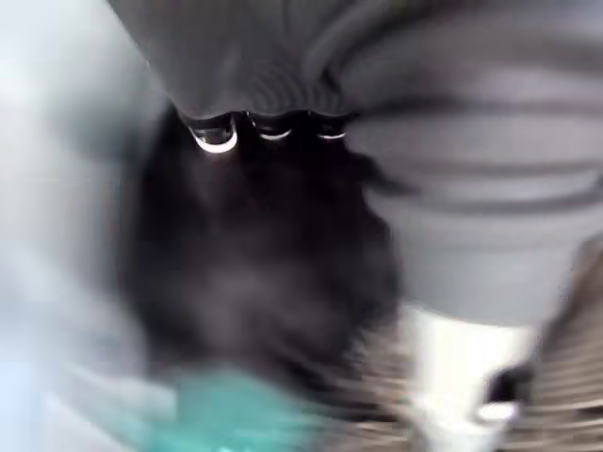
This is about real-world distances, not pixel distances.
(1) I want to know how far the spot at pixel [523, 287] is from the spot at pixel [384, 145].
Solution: I'd say 4.2cm.
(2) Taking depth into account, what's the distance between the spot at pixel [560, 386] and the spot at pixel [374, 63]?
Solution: About 14.1cm apart.
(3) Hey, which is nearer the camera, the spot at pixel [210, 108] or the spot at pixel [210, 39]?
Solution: The spot at pixel [210, 39] is closer.
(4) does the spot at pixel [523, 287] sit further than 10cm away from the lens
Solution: no
